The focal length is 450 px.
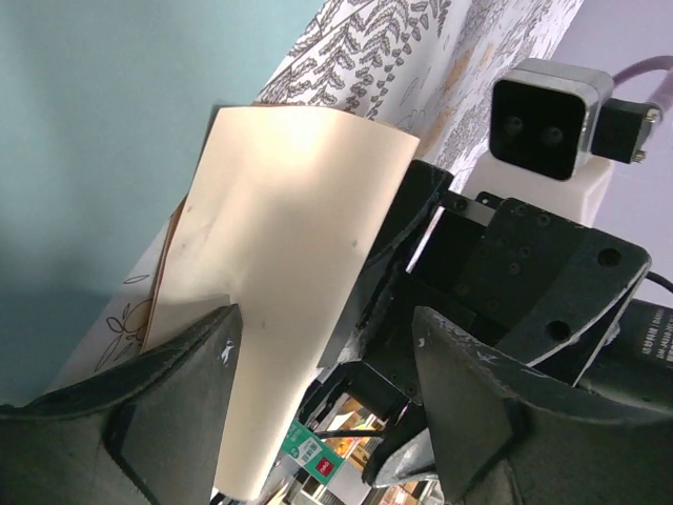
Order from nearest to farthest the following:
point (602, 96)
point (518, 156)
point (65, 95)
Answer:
point (65, 95), point (602, 96), point (518, 156)

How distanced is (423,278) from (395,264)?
0.077ft

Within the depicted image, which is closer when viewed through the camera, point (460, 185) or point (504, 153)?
point (504, 153)

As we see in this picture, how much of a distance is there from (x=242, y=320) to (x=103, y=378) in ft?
0.187

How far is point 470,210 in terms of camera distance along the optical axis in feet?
0.697

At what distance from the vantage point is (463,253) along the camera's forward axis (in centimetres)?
21.2

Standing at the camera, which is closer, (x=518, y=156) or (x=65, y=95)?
(x=65, y=95)

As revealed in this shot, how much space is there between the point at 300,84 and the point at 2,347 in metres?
0.082

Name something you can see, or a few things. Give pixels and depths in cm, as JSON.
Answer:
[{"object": "letter", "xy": [301, 233], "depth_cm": 13.1}, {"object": "teal envelope", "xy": [39, 138], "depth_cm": 6.1}]

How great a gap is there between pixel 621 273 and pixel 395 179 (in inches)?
3.56

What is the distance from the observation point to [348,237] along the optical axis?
0.444ft

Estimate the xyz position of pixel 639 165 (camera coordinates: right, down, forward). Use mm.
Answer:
(355, -102, 533)

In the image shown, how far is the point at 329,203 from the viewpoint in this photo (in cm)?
12.9

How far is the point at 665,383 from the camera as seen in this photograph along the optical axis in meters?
0.212

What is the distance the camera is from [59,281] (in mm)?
79

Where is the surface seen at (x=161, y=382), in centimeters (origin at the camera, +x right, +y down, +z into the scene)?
(-3.2, 2.4, 8.3)

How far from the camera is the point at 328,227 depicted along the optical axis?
0.435ft

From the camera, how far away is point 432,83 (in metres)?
0.197
